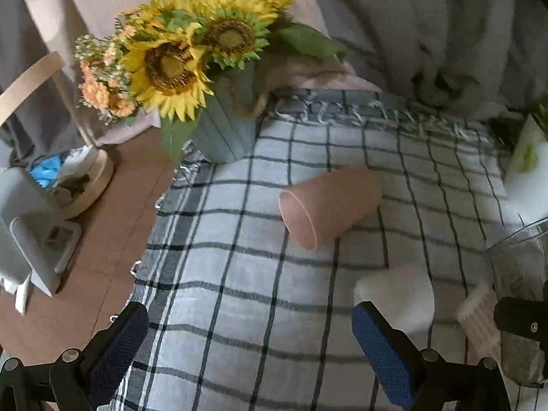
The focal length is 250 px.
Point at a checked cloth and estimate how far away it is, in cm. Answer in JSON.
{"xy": [249, 380], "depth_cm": 21.8}
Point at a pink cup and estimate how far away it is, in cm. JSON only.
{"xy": [321, 207], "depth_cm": 23.1}
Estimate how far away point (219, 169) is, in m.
0.382
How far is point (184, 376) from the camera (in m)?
0.229
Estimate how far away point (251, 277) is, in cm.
27.6
